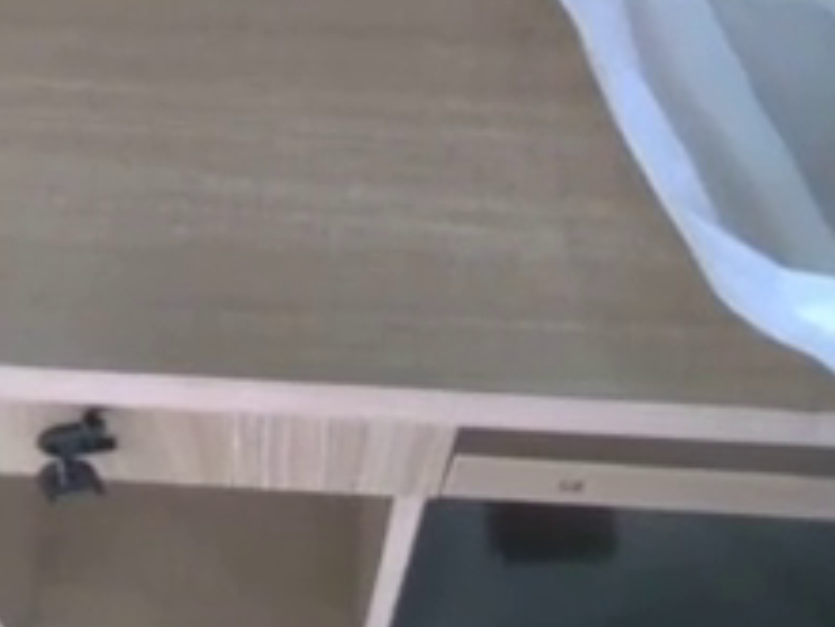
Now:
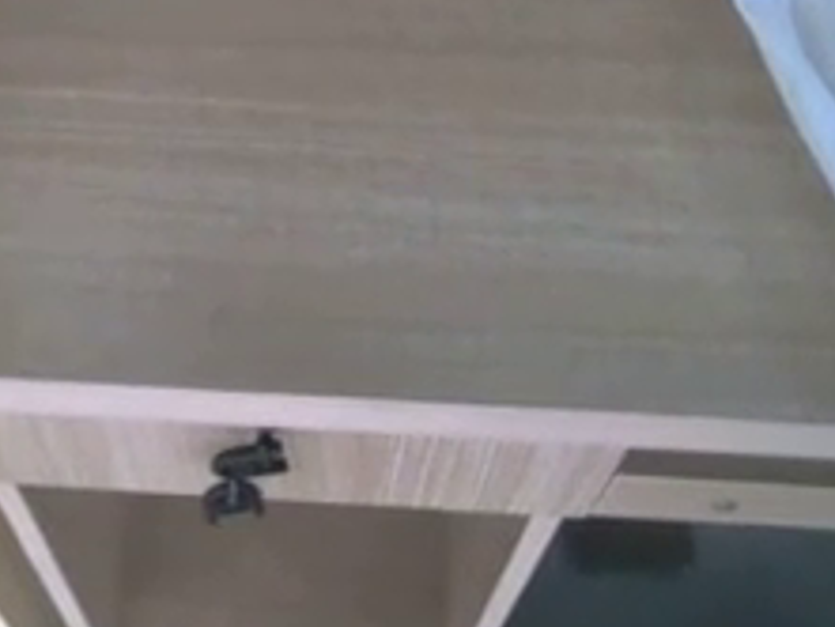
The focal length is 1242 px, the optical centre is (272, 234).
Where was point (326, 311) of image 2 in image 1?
[145, 288]
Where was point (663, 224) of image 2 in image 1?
[487, 203]
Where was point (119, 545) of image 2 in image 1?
[31, 534]
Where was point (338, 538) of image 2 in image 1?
[253, 527]
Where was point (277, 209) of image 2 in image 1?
[105, 188]
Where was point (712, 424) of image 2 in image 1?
[519, 400]
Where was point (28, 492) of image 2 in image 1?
out of view
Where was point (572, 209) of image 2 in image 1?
[398, 188]
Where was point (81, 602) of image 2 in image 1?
out of view
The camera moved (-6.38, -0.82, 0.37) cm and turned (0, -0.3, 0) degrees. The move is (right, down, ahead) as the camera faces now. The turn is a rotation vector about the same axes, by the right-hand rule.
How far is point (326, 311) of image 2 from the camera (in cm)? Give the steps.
Match in image 1: (145, 288)
Lens distortion: small
Without the rotation = (145, 288) rotated by (0, 0.3, 0) degrees = (152, 288)
Shift in x = 152 - 326 = -174 px
Pixels from centre = 152 - 272 = -120 px
Depth = (focal length × move right - pixels from centre × move ahead) / shift = (1242 × (-6.38) - (-120) × 0.37) / (-174) = (-7923.96 - (-44.4)) / (-174) = -7879.56 / (-174) = 45.3 cm
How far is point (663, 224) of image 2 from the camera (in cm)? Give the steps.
Match in image 1: (487, 203)
Lens distortion: small
Without the rotation = (487, 203) rotated by (0, 0.3, 0) degrees = (494, 203)
Shift in x = 494 - 663 = -169 px
Pixels from centre = 494 - 272 = 222 px
Depth = (focal length × move right - pixels from centre × move ahead) / shift = (1242 × (-6.38) - 222 × 0.37) / (-169) = (-7923.96 - 82.14) / (-169) = -8006.1 / (-169) = 47.4 cm
